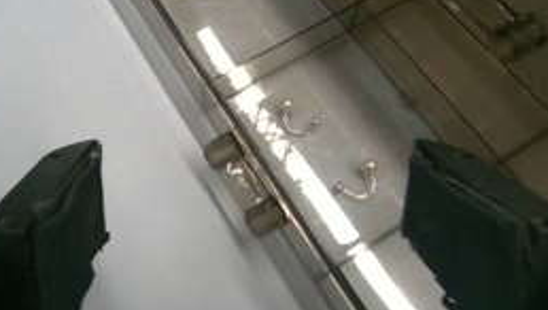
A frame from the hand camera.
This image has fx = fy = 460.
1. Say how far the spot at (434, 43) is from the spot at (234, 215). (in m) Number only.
0.11
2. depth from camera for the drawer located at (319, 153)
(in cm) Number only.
17
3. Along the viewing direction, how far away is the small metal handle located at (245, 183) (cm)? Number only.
15
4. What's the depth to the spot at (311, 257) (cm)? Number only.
15
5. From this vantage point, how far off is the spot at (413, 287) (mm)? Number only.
156
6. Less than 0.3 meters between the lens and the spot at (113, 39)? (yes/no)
Yes
